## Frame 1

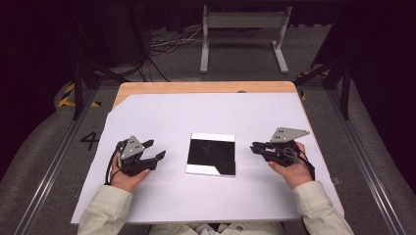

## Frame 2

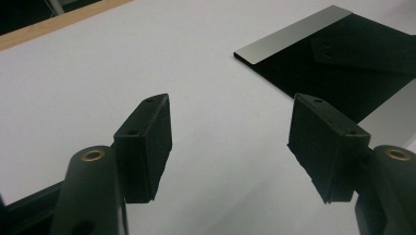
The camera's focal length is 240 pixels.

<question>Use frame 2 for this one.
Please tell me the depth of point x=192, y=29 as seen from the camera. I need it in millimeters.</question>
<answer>295mm.</answer>
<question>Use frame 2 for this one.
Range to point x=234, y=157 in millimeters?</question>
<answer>167mm.</answer>
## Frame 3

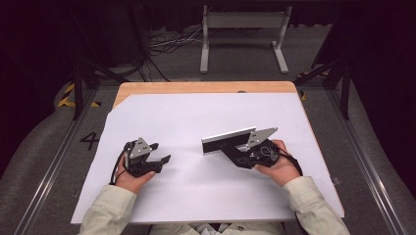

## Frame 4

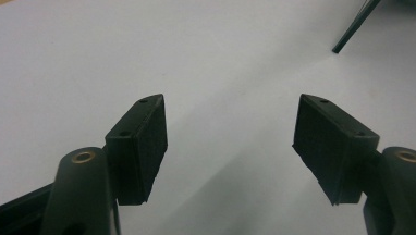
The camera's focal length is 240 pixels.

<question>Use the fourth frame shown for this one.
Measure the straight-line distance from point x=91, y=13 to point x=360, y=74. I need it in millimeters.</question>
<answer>262mm.</answer>
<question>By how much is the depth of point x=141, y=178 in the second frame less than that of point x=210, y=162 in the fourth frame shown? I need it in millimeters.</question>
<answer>59mm.</answer>
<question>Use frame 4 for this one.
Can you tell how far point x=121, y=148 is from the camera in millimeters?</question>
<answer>73mm.</answer>
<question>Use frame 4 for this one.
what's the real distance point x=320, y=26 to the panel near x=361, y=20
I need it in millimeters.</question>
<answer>32mm.</answer>
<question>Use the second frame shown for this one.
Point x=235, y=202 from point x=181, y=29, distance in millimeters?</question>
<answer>226mm.</answer>
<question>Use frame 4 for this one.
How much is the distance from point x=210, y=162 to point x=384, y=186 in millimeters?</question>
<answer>92mm.</answer>
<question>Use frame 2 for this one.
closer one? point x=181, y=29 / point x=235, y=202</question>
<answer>Point x=235, y=202.</answer>
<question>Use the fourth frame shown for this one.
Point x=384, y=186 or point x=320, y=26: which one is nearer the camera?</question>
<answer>Point x=384, y=186.</answer>
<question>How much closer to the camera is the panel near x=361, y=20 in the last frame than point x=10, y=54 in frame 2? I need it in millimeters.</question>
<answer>88mm.</answer>
